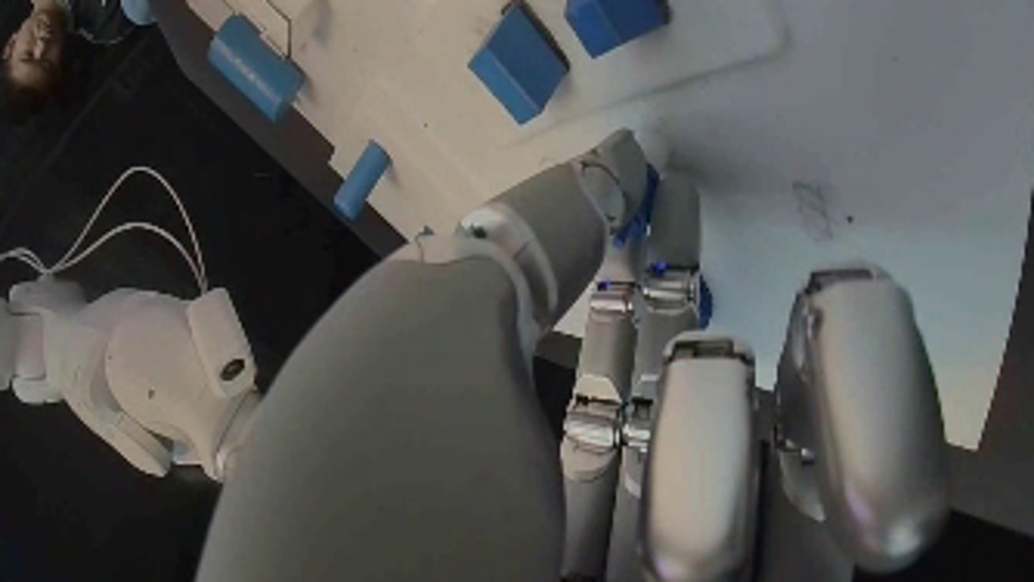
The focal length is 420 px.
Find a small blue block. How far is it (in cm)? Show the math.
Position in the image: (518, 60)
Opposite edges: (494, 32), (550, 97)
Size in pixels = √((550 − 494)² + (97 − 32)²) = 86 px
Physical size ≈ 2.0 cm
Distance = focal length × physical size / size in pixels = 420 × 2.0 / 86 = 9.8 cm
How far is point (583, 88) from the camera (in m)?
0.112
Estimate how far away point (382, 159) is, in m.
0.228
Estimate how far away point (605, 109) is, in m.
0.120
